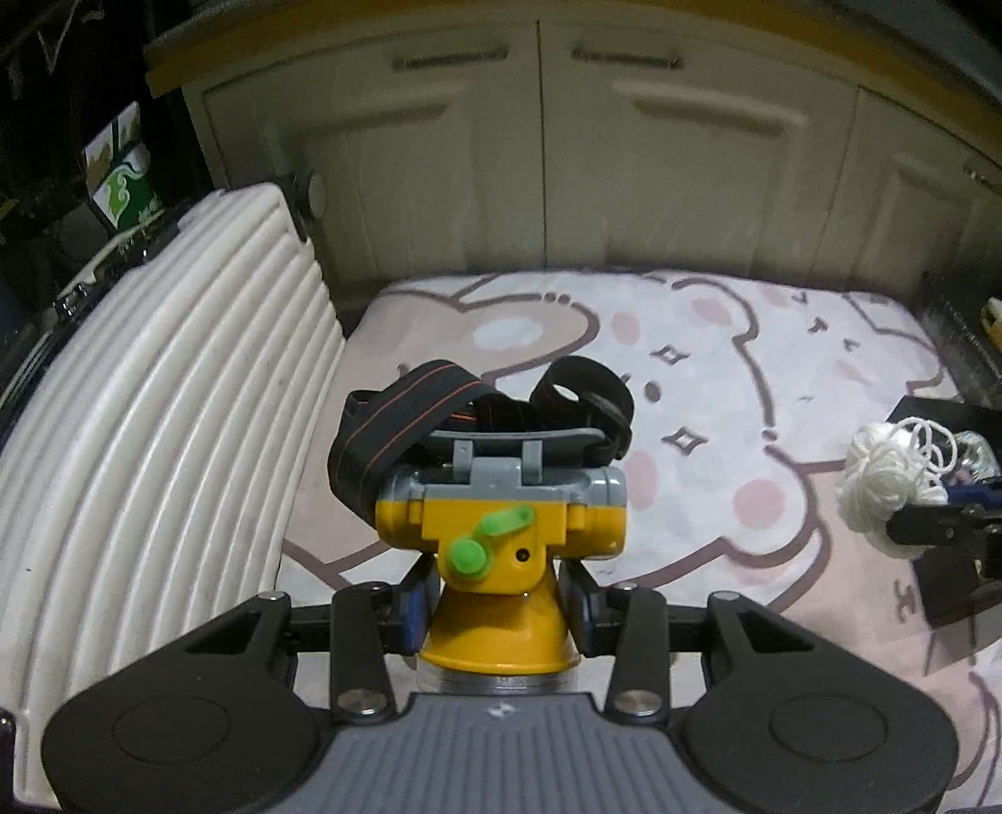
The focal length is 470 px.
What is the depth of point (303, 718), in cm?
5.4
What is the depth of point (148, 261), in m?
0.26
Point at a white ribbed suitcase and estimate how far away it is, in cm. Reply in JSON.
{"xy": [156, 407], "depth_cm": 20.9}
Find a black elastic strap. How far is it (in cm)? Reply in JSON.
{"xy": [438, 407], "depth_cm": 13.4}
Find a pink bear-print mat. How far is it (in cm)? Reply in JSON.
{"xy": [720, 350], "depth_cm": 42.1}
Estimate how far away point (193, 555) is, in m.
0.24
